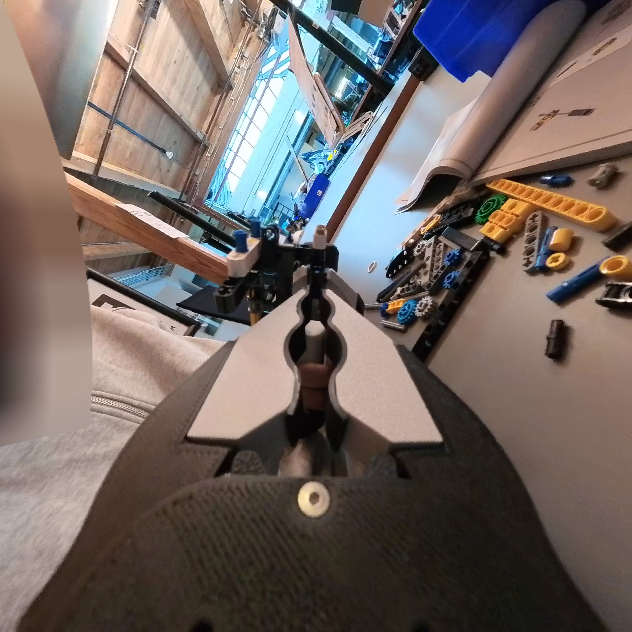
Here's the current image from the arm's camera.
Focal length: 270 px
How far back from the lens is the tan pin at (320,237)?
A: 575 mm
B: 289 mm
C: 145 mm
C
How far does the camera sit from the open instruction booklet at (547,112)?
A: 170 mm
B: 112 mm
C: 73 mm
A
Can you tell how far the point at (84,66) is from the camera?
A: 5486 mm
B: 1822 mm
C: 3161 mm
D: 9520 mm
B
